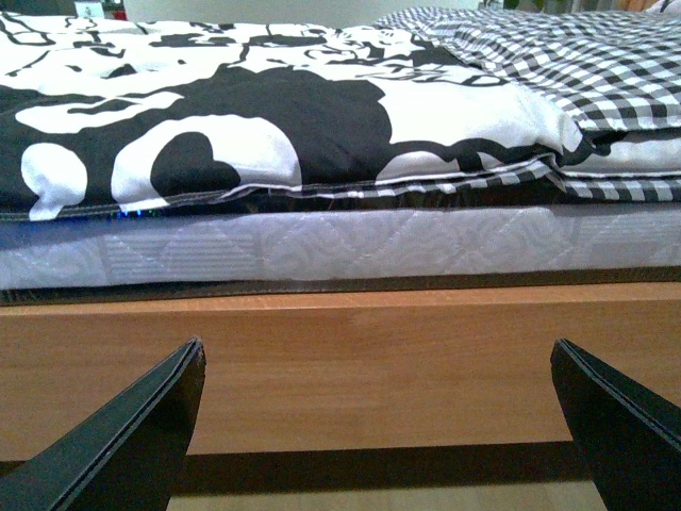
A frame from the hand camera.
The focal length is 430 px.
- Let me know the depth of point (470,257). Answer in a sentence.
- Looking through the camera, point (470,257) is about 30.4 cm away.
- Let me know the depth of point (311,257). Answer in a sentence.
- Looking through the camera, point (311,257) is about 29.1 cm away.
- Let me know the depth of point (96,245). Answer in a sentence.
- Looking through the camera, point (96,245) is about 26.7 cm away.
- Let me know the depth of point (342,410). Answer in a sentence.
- Looking through the camera, point (342,410) is about 34.0 cm away.
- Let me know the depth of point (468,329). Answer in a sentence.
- Looking through the camera, point (468,329) is about 30.5 cm away.
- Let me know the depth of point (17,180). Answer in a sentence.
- Looking through the camera, point (17,180) is about 24.2 cm away.
